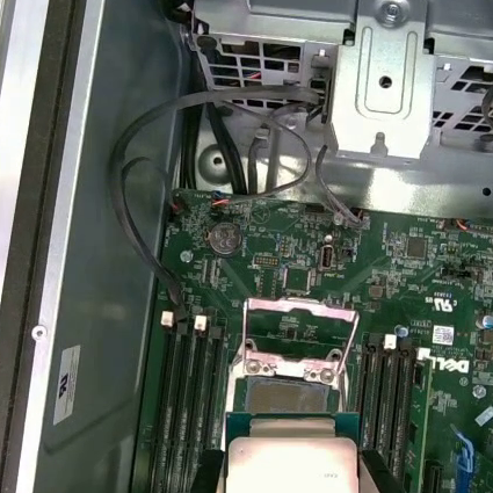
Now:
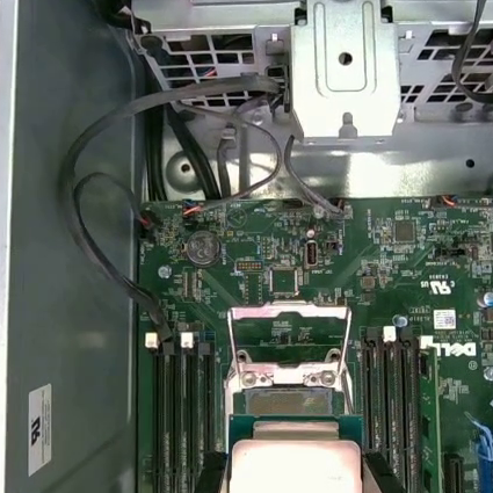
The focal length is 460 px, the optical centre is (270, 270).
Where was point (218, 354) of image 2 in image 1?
[227, 340]
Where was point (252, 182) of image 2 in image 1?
[279, 183]
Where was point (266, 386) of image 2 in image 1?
[268, 376]
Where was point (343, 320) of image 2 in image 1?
[350, 323]
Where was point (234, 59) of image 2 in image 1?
[280, 67]
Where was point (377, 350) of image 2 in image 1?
[376, 356]
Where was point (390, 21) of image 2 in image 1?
[431, 52]
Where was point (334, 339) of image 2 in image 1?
[337, 340]
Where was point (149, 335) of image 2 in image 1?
[165, 314]
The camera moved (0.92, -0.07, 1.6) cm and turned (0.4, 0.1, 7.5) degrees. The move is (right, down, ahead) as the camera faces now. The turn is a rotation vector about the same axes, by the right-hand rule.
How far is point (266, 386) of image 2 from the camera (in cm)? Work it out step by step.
Same point in image 1: (268, 376)
Lens distortion: small
Without the rotation = (268, 376) rotated by (-0.4, -0.1, -7.5) degrees = (281, 379)
Disparity in x = 281 − 266 = 15 px
Pixels from centre = 281 − 270 = 11 px
Depth = (focal length × move right − pixels from centre × move ahead) ÷ disparity = (460 × 0.92 − 11 × 1.6) ÷ 15 = (423.2 − 17.6) ÷ 15 = 405.6 ÷ 15 = 27.0 cm
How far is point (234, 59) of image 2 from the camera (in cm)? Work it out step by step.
Same point in image 1: (280, 67)
Lens distortion: small
Without the rotation = (280, 67) rotated by (-0.4, -0.1, -7.5) degrees = (253, 71)
Disparity in x = 253 − 234 = 19 px
Pixels from centre = 253 − 270 = -17 px
Depth = (focal length × move right − pixels from centre × move ahead) ÷ disparity = (460 × 0.92 − (-17) × 1.6) ÷ 19 = (423.2 − (-27.2)) ÷ 19 = 450.4 ÷ 19 = 23.7 cm
